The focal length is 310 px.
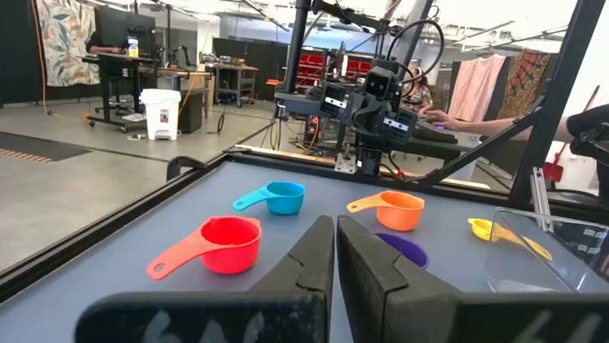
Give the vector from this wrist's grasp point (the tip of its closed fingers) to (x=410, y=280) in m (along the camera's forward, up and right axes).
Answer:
(-0.047, -0.002, 0.011)

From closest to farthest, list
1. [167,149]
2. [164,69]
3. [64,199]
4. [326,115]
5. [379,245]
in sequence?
[379,245] < [326,115] < [64,199] < [167,149] < [164,69]

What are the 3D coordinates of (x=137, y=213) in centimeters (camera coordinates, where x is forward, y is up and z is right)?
(48.8, -6.3, -27.1)

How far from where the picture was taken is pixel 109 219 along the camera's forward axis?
0.44 m

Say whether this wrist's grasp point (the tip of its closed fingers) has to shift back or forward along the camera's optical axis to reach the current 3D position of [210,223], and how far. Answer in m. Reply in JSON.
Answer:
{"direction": "forward", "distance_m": 0.281}

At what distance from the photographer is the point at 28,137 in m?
3.64

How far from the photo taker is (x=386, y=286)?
0.197ft

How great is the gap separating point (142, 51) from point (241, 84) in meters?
1.65

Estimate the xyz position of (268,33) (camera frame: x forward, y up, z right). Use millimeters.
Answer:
(5161, 2360, -648)

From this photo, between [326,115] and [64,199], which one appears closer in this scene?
[326,115]

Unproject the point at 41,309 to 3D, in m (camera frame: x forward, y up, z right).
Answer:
(0.291, -0.128, -0.254)

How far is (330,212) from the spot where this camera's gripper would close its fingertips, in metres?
0.48

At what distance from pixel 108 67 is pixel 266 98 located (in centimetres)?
241.3

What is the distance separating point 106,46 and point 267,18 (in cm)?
230.9

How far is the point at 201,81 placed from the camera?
467.6 centimetres

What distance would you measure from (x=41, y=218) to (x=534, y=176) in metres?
2.71

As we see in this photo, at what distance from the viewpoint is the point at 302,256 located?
0.241 ft

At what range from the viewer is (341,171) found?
802 mm

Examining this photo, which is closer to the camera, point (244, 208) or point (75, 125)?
point (244, 208)

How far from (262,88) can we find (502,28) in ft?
12.34

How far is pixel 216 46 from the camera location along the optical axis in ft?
17.33

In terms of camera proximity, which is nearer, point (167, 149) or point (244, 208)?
point (244, 208)

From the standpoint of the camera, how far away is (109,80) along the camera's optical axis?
4.31 meters

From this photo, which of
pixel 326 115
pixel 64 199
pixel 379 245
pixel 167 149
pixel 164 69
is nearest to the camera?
pixel 379 245

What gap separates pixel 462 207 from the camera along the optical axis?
0.71m

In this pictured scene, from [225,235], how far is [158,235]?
0.11 m

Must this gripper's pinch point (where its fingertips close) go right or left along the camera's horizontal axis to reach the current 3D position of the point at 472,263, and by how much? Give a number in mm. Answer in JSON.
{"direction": "right", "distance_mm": 246}
